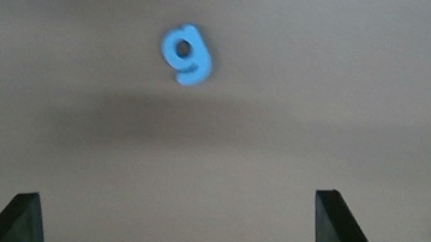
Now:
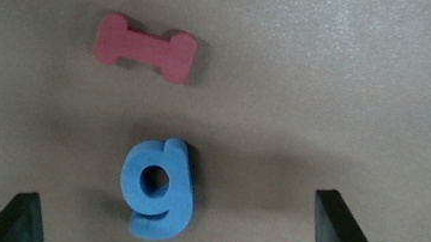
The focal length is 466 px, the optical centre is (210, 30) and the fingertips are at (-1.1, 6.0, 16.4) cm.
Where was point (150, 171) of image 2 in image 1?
[180, 45]
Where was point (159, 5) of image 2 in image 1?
out of view
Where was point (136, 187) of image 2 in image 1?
[173, 55]
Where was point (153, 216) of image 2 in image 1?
[187, 70]
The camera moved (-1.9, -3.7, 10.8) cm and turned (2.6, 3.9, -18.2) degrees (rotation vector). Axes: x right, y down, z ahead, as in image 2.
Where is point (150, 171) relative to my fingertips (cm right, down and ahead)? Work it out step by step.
Match in image 1: (180, 45)
Lens distortion: small
Corrected for the turn = (180, 45) rotated by (-2.6, -3.9, 18.2) degrees = (142, 51)
Parallax in y = 51 - 171 = -120 px
Pixels from centre = 51 - 30 = 21 px
Depth = (focal length * move down - pixels from centre * move ahead) / parallax = (466 * (-3.7) - 21 * 10.8) / (-120) = (-1724.2 - 226.8) / (-120) = -1951 / (-120) = 16.3 cm
Right of the camera = (x - centre x) * depth / focal length = (150 - 210) * 16.3 / 466 = -2.1 cm
Down from the camera = (y - centre y) * depth / focal length = (171 - 30) * 16.3 / 466 = 4.9 cm
Offset = (right, down, depth) - fingertips = (-2.1, 4.9, 16.3) - (-1.1, 6.0, 16.4) = (-1.0, -1.1, -0.1) cm
Between the fingers? maybe
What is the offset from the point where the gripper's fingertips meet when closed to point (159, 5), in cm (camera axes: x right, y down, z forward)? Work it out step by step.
Match in image 1: out of view, so can't triangulate
Depth by eye: about 15.9 cm
Right of the camera = (x - centre x) * depth / focal length = (159 - 210) * 15.9 / 466 = -1.7 cm
Down from the camera = (y - centre y) * depth / focal length = (5 - 30) * 15.9 / 466 = -0.9 cm
Offset = (right, down, depth) - fingertips = (-1.7, -0.9, 15.9) - (-1.1, 6.0, 16.4) = (-0.6, -6.9, -0.5) cm
Between the fingers? no
